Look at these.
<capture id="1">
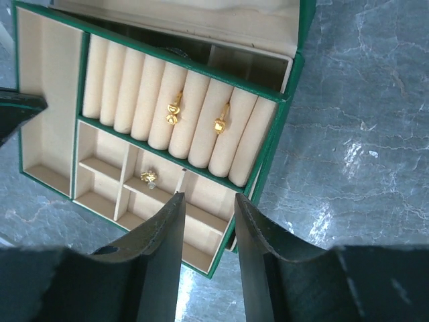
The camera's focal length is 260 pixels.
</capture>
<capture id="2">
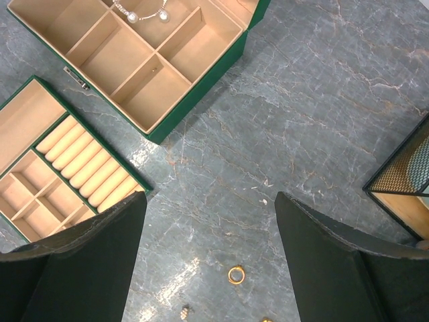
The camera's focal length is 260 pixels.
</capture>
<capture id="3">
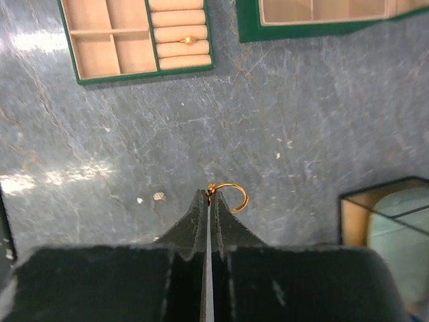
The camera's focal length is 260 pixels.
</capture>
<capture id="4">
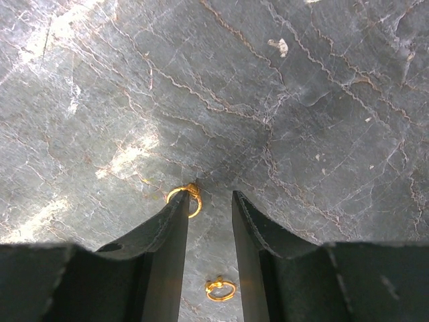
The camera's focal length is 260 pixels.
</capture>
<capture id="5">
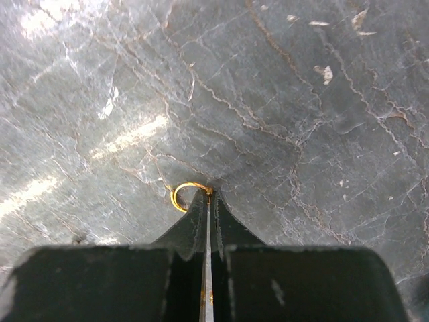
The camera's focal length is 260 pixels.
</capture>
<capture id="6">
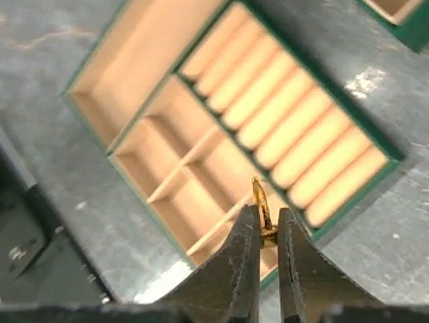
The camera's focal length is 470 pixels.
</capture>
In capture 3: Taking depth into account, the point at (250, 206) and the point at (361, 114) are 23 centimeters apart.
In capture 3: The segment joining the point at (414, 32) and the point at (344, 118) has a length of 17 centimeters.
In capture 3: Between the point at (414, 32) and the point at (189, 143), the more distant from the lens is the point at (414, 32).
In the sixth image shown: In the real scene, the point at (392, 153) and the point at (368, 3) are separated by 9 centimeters, point to point.
